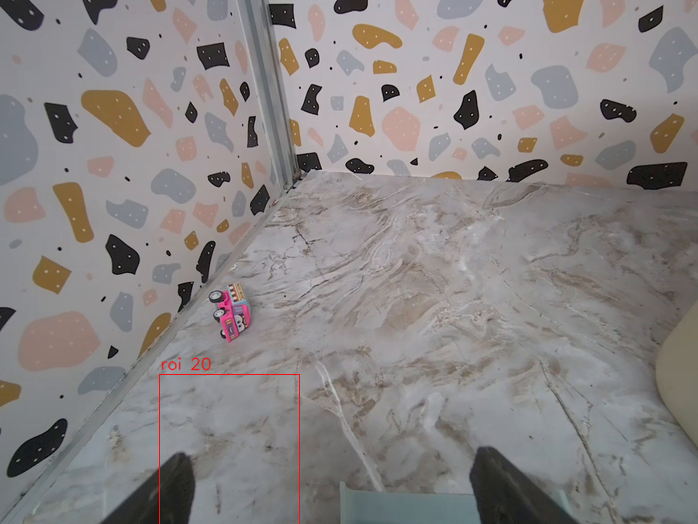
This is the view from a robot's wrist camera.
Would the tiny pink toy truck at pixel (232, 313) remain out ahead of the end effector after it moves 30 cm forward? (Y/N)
N
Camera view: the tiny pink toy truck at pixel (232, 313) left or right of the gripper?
left
